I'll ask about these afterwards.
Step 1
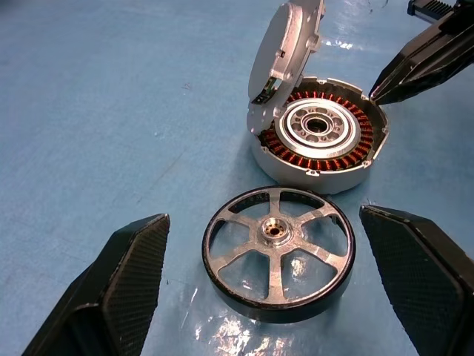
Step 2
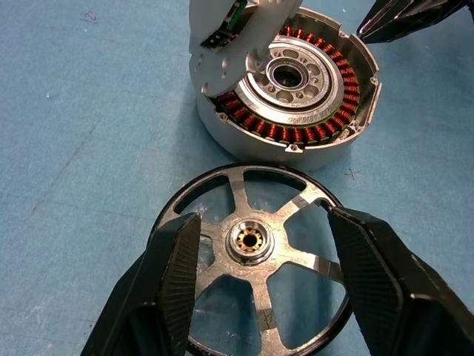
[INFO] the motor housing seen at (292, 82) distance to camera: 0.148 metres
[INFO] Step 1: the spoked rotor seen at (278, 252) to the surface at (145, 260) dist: 0.079 metres
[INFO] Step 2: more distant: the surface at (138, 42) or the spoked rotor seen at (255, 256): the surface at (138, 42)
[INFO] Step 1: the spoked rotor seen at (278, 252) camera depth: 0.145 metres
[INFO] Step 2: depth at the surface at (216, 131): 0.135 metres
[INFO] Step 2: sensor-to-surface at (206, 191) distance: 0.138 metres
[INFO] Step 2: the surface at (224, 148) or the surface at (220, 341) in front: the surface at (220, 341)
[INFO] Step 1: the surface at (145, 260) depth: 0.082 metres
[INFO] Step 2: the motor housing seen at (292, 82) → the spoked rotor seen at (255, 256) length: 0.091 metres
